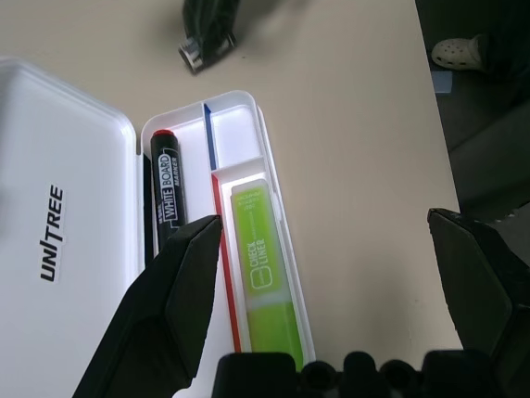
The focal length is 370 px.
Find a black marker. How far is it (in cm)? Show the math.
Location: (168, 195)
Opposite edges: (154, 191), (183, 188)
Span in pixels = sqrt((183 - 154)^2 + (191 - 188)^2) = 29 px
Real span: about 1.8 cm
Depth = focal length * real span / span in pixels = 370 * 1.8 / 29 = 23.0 cm
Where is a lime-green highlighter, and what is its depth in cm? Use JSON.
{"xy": [263, 278], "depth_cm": 20.2}
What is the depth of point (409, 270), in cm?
20.2
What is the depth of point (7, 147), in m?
0.18
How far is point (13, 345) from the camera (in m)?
0.16
